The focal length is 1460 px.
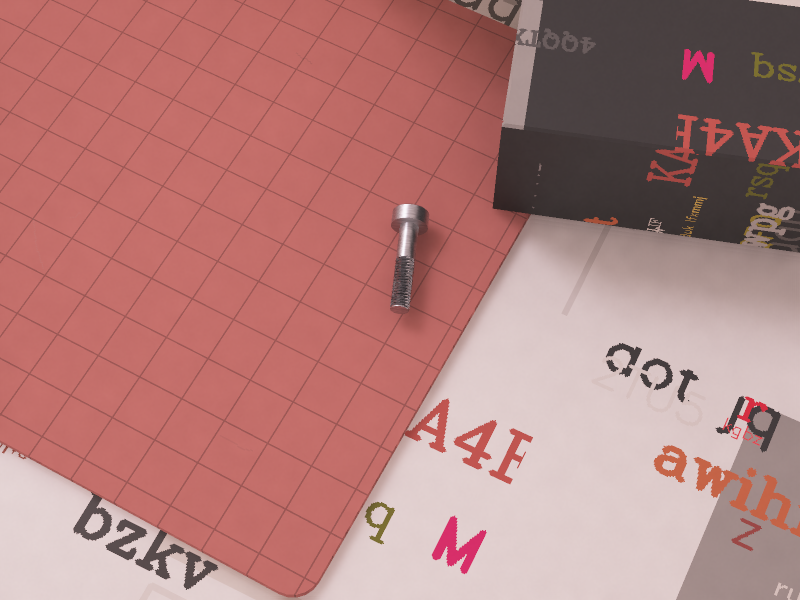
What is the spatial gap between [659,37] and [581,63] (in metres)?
0.025

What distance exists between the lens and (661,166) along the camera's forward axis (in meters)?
0.418

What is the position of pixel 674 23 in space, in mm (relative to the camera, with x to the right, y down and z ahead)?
(81, -81, 429)

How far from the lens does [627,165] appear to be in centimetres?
42.1

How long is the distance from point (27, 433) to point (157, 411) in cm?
3.8

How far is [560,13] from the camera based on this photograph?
1.411 ft

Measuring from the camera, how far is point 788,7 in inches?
16.97

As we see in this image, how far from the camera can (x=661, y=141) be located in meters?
0.410

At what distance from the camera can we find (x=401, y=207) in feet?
1.457

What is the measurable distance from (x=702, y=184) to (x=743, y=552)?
0.106 m

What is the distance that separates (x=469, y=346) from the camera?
0.438 metres

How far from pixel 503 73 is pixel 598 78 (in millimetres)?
64

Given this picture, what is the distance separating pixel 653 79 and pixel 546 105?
0.032 m

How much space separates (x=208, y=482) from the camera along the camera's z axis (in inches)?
16.39

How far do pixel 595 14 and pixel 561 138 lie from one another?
4.3 cm

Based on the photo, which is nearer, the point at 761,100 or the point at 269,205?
the point at 761,100

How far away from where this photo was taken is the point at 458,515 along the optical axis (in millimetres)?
415

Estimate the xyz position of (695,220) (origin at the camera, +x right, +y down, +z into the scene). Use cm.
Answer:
(9.0, -2.4, 44.1)

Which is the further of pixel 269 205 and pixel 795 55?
pixel 269 205

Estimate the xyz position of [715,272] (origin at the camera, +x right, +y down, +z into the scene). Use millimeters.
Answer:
(97, -8, 449)
